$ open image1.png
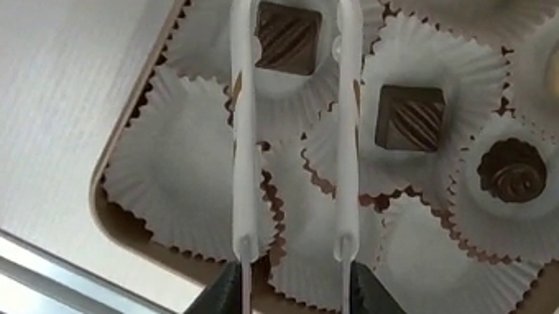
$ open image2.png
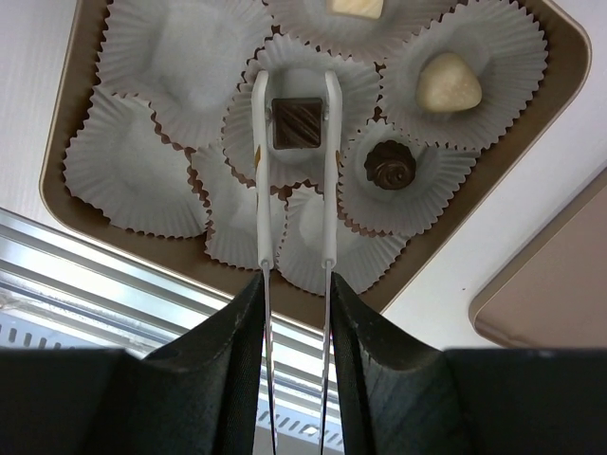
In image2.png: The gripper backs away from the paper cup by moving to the left.
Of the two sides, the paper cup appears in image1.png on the left.
